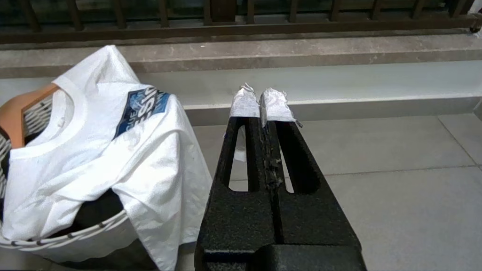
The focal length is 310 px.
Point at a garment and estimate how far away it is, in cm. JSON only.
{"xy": [117, 143], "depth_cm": 50.8}
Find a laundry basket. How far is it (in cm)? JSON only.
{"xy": [102, 246], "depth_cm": 46.9}
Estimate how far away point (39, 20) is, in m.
0.885
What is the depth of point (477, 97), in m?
1.029
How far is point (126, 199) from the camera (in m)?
0.448
